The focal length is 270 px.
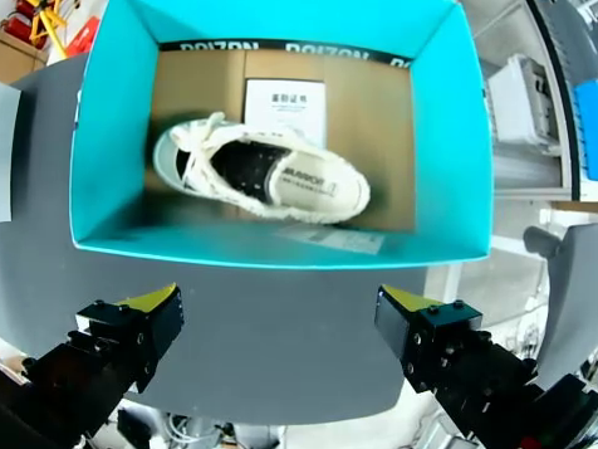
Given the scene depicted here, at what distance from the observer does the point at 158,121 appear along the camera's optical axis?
315 mm

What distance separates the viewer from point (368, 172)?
34.6 cm

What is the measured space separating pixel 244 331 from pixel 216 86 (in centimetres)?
35.2

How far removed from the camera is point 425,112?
31.0 cm

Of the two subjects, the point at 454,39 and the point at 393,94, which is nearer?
the point at 454,39

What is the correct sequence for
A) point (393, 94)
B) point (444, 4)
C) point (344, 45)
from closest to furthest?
1. point (444, 4)
2. point (344, 45)
3. point (393, 94)

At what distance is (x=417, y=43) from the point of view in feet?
0.89

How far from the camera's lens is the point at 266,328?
36.5 centimetres

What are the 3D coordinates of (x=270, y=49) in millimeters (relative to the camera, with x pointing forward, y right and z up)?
(308, -36, 240)

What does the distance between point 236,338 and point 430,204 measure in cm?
33.0

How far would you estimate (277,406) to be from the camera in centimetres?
38.7

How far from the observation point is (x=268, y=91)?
32.5 centimetres

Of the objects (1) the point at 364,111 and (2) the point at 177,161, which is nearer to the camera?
(2) the point at 177,161

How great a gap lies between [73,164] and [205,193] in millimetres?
139

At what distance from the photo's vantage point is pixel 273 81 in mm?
324

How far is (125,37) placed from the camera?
0.657 ft

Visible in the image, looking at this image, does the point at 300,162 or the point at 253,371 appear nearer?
the point at 300,162

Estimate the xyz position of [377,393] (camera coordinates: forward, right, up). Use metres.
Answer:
(0.399, 0.146, -0.309)

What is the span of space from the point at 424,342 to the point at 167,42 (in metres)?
0.42

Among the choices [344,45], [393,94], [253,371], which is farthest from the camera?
[253,371]

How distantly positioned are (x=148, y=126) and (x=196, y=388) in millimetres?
429

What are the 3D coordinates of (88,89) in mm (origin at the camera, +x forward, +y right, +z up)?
(170, -202, 124)

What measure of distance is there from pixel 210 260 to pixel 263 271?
168 mm
